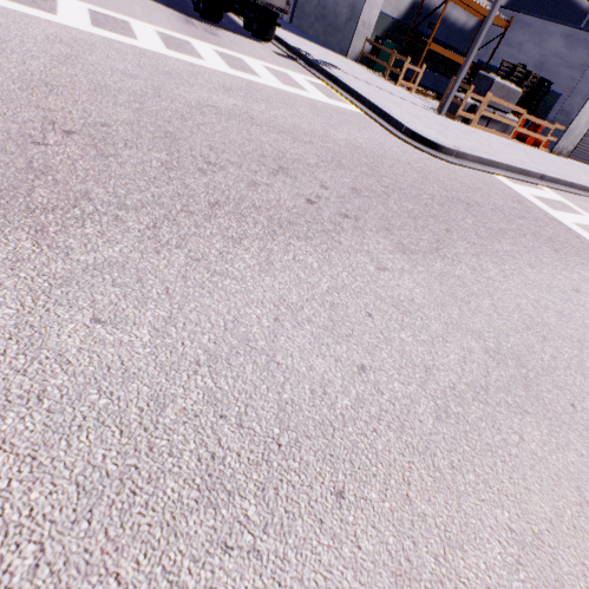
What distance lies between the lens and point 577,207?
10724mm

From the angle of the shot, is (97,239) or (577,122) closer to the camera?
(97,239)

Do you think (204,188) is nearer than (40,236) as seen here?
No

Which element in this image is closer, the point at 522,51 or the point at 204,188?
the point at 204,188

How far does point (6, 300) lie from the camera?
7.63ft

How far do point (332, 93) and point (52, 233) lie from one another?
10580mm

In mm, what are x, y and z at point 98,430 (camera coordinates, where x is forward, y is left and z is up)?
(1896, 933, -655)

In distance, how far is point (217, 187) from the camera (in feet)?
14.0

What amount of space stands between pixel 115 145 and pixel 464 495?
4.56m

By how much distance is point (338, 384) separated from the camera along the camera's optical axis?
101 inches

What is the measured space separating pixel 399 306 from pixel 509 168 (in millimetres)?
9911

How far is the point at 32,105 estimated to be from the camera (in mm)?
4379

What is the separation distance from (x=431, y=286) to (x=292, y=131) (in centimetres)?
431

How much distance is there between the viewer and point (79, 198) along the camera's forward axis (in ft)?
10.9

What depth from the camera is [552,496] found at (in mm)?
2338

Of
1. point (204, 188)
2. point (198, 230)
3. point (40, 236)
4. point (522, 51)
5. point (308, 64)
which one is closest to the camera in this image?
point (40, 236)

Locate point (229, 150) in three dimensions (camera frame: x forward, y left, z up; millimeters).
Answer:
(5216, 851, 1938)

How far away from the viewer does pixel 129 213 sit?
337 centimetres

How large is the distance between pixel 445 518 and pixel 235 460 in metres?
1.21

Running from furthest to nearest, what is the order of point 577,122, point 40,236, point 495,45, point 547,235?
point 495,45
point 577,122
point 547,235
point 40,236

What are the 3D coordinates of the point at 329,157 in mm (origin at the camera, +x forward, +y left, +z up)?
(6438, -627, 2329)

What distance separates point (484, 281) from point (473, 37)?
77.3 ft

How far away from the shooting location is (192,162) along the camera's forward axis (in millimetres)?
4563
